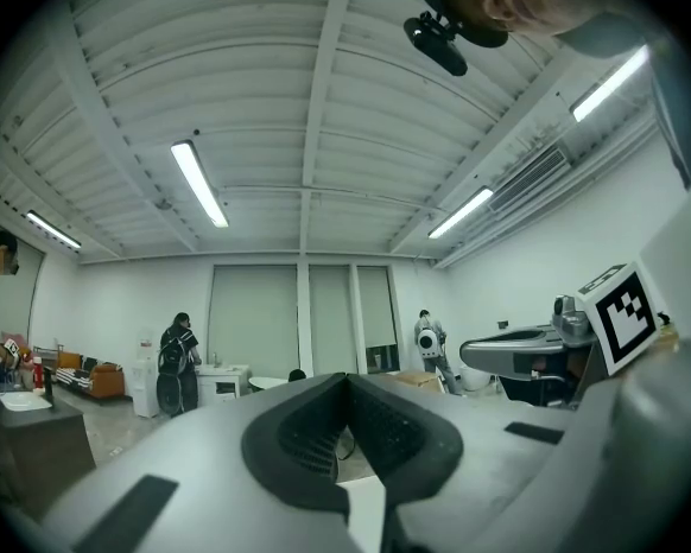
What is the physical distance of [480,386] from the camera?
7.913 feet

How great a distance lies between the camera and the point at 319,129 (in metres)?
1.433

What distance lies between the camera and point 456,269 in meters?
4.000

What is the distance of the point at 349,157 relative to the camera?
176.8cm

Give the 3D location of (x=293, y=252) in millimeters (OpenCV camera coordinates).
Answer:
(-1002, -479, 3420)

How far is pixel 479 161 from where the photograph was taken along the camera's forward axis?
1.580m

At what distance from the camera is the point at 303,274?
336.1 centimetres

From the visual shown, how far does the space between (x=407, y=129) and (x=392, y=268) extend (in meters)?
2.783

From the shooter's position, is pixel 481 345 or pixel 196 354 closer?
pixel 481 345

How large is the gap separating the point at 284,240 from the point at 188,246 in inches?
66.61

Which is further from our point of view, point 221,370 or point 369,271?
point 369,271

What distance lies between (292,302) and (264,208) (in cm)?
168.5

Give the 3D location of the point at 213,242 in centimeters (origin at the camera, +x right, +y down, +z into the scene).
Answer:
(-242.4, -64.8, 286.3)

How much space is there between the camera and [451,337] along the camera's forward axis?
3.658 m

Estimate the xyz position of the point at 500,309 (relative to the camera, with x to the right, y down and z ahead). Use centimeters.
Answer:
(300.9, 59.9, 282.1)

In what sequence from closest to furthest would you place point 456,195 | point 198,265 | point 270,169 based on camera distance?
point 270,169 < point 456,195 < point 198,265

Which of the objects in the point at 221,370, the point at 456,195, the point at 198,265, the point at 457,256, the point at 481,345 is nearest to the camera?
the point at 481,345

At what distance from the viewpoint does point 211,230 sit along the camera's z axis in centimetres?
259.3

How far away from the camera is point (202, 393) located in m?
1.799

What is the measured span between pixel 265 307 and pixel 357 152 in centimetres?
278.4

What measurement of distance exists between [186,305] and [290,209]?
2476mm

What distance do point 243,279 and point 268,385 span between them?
6.399ft

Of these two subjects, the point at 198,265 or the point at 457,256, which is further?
the point at 457,256
